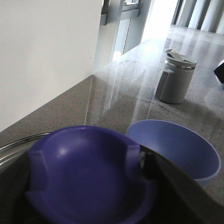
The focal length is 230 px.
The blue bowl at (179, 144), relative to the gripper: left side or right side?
Right
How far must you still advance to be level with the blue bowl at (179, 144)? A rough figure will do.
About 28 cm
